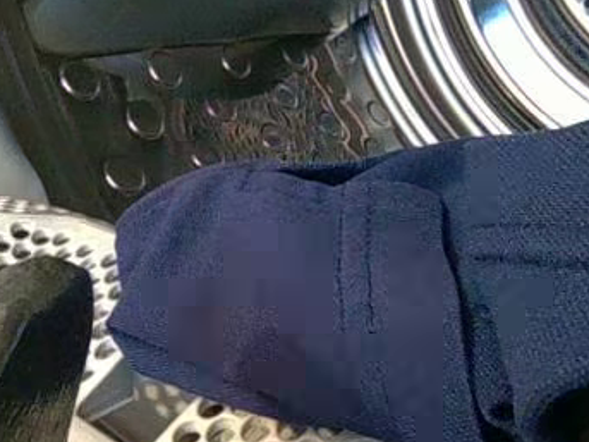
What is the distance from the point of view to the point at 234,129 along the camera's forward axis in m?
0.483

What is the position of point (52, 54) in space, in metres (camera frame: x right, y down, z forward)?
(-0.113, -0.077, 0.318)

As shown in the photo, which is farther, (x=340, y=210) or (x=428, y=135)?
(x=428, y=135)

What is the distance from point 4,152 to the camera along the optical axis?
0.259 m

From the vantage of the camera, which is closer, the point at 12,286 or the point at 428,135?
the point at 12,286

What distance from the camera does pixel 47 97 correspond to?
1.024ft

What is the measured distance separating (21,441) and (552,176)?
72mm

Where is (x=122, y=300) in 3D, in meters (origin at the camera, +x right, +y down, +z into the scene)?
(-0.037, 0.017, 0.144)

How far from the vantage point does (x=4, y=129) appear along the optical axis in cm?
26.7

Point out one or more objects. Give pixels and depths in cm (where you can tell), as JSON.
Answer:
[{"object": "dark paddle", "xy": [191, 6]}, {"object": "navy garment", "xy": [481, 281], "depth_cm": 9.6}]

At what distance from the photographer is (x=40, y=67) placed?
1.027 feet

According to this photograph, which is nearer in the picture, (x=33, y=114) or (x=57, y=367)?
(x=57, y=367)

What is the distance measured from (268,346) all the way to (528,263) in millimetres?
53

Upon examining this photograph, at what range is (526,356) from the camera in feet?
0.266

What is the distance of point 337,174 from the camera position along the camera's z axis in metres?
0.136

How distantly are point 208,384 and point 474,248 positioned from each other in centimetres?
6.1

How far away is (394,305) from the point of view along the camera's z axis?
11.0 centimetres

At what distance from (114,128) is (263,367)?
9.98 inches
